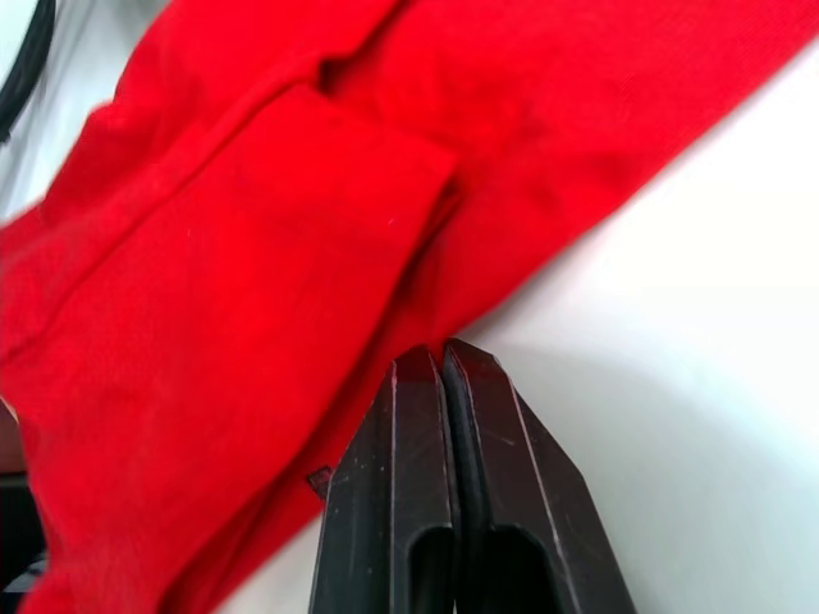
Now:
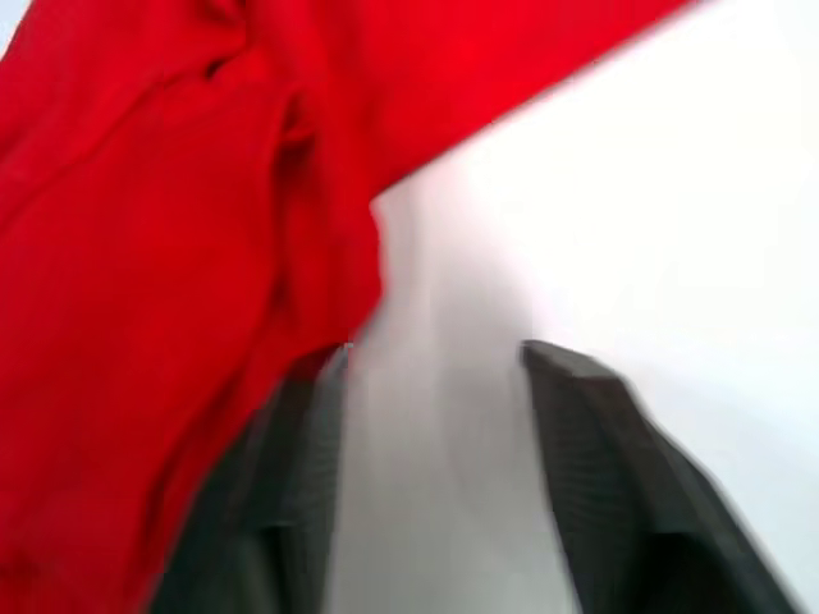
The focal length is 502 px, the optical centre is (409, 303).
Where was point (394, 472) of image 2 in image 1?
out of view
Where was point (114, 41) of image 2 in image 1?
[274, 0]
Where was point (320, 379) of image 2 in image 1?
on the gripper
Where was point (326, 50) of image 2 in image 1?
out of view
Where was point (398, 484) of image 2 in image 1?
out of view
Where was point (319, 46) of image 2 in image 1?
out of view
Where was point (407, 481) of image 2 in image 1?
out of view
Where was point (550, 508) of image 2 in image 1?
on the gripper
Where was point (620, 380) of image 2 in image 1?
on the gripper
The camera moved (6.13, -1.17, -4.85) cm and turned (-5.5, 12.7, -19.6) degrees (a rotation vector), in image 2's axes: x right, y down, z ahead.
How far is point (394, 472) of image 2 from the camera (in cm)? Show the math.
Same point in image 1: out of view, so can't triangulate
Estimated depth ≈ 10.4 cm
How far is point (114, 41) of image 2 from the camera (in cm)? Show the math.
Same point in image 1: (274, 0)
Lens distortion: small
Without the rotation = (274, 0) rotated by (5.5, -12.7, 19.6) degrees = (272, -146)
Shift in y = -146 - 41 = -187 px
Pixels from centre = -146 - 303 = -449 px
Depth = (focal length · move down - pixels from centre · move ahead) / shift = (502 · (-1.17) - (-449) · (-4.85)) / (-187) = (-587.34 - 2177.65) / (-187) = -2764.99 / (-187) = 14.8 cm
